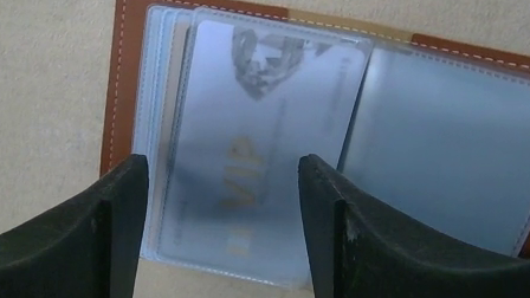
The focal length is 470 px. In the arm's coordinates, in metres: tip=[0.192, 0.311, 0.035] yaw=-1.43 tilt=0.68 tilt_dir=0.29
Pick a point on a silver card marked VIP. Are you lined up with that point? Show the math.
Silver card marked VIP: pixel (249, 138)
Spot straight below the gripper: (227, 154)
Error right in the image ≈ 0.008 m
Error up in the image ≈ 0.006 m
Image right, in the arm's axes = (cos(yaw), sin(yaw)) = (cos(-1.43), sin(-1.43)) = (0.140, -0.990)
Image up, in the arm's axes = (-sin(yaw), cos(yaw)) = (0.990, 0.140)
Move = error right × image right + error up × image up = 0.008 × (0.140, -0.990) + 0.006 × (0.990, 0.140) = (0.007, -0.007) m
New position = tip + move = (0.192, 0.311) + (0.007, -0.007) = (0.199, 0.304) m
Distance to move = √(0.007² + (-0.007)²) = 0.010 m
Lined up (within 0.02 m)? 0.010 < 0.02, so yes
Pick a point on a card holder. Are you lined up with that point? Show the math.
Card holder: pixel (122, 82)
Spot straight below the gripper: (227, 154)
Error right in the image ≈ -0.039 m
Error up in the image ≈ 0.024 m
Image right, in the arm's axes = (cos(yaw), sin(yaw)) = (cos(-1.43), sin(-1.43)) = (0.140, -0.990)
Image up, in the arm's axes = (-sin(yaw), cos(yaw)) = (0.990, 0.140)
Move = error right × image right + error up × image up = -0.039 × (0.140, -0.990) + 0.024 × (0.990, 0.140) = (0.018, 0.042) m
New position = tip + move = (0.192, 0.311) + (0.018, 0.042) = (0.210, 0.353) m
Distance to move = √(0.018² + 0.042²) = 0.046 m
Lined up (within 0.02 m)? 0.046 ≥ 0.02, so no
